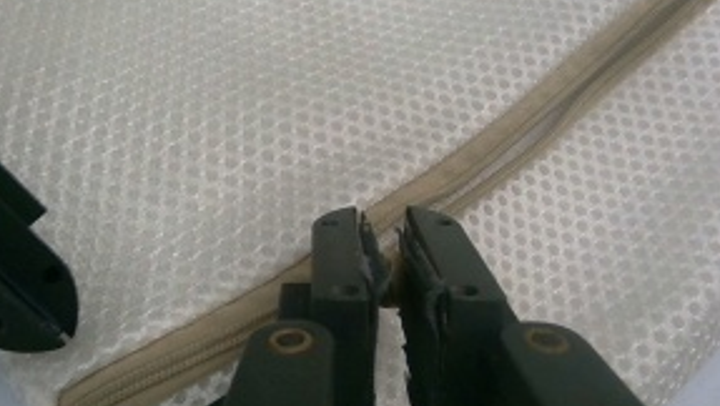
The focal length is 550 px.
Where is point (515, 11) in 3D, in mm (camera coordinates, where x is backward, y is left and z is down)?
(-151, -42, -52)

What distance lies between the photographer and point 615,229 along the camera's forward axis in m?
0.130

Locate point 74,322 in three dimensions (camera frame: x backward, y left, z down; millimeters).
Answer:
(-77, 42, 18)

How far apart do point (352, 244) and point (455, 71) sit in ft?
0.232

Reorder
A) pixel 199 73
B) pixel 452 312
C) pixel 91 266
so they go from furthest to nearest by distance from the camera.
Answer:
1. pixel 199 73
2. pixel 91 266
3. pixel 452 312

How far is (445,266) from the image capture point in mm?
79

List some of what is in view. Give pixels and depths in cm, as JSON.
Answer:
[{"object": "zipper", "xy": [583, 98], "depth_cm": 14.2}]

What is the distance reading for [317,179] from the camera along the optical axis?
4.30 inches

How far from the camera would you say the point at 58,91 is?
0.119 metres

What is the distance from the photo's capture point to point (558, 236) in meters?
0.127

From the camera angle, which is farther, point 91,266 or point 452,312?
point 91,266

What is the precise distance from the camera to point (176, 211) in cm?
11.3

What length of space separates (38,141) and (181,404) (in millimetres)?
69

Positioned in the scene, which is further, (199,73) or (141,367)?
(199,73)

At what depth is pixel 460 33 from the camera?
146mm

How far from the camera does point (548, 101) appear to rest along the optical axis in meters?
0.139

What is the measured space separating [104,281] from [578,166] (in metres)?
0.110

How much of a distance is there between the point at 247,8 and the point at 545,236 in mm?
92
